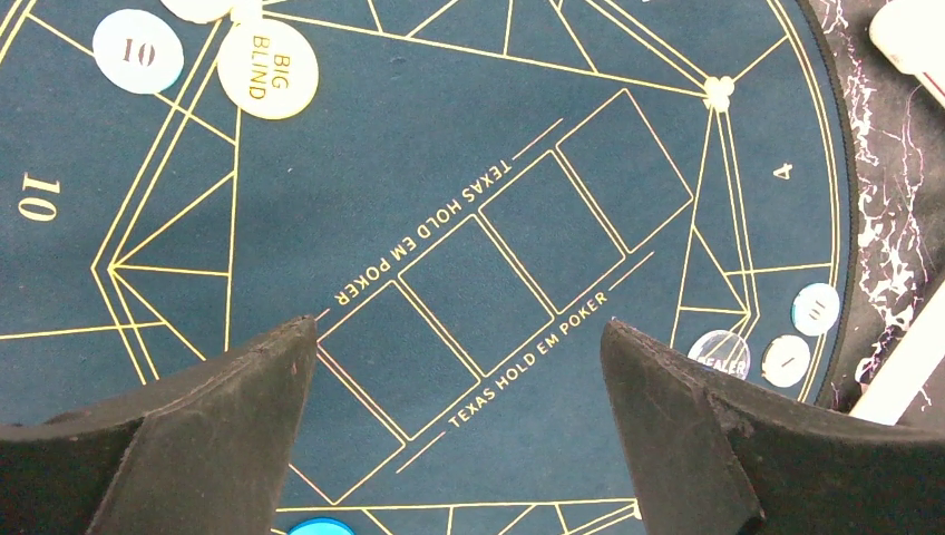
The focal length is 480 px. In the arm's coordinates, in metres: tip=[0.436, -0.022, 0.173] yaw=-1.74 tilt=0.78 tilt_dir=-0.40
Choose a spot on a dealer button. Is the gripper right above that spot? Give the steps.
Dealer button: at (719, 354)
Where the gripper would land: (405, 272)
Error right in the picture ~ 0.223 m
Error up in the picture ~ -0.065 m
Picture right, in the arm's axes = (cos(yaw), sin(yaw)) = (cos(-1.74), sin(-1.74)) = (-0.168, -0.986)
Picture up, in the arm's axes = (-sin(yaw), cos(yaw)) = (0.986, -0.168)
Move = error right * picture right + error up * picture up = 0.223 * (-0.168, -0.986) + (-0.065) * (0.986, -0.168) = (-0.102, -0.209) m
Target = tip + move = (0.436, -0.022) + (-0.102, -0.209) = (0.334, -0.231) m
Distance to move = sqrt((-0.102)**2 + (-0.209)**2) = 0.233 m
Lined up (within 0.02 m)? 0.233 >= 0.02, so no
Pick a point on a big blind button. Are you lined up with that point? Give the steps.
Big blind button: at (268, 69)
Where the gripper would land: (405, 272)
Error right in the picture ~ -0.072 m
Error up in the picture ~ 0.112 m
Picture right, in the arm's axes = (cos(yaw), sin(yaw)) = (cos(-1.74), sin(-1.74)) = (-0.168, -0.986)
Picture up, in the arm's axes = (-sin(yaw), cos(yaw)) = (0.986, -0.168)
Move = error right * picture right + error up * picture up = -0.072 * (-0.168, -0.986) + 0.112 * (0.986, -0.168) = (0.123, 0.052) m
Target = tip + move = (0.436, -0.022) + (0.123, 0.052) = (0.559, 0.030) m
Distance to move = sqrt(0.123**2 + 0.052**2) = 0.134 m
Lined up (within 0.02 m)? 0.134 >= 0.02, so no
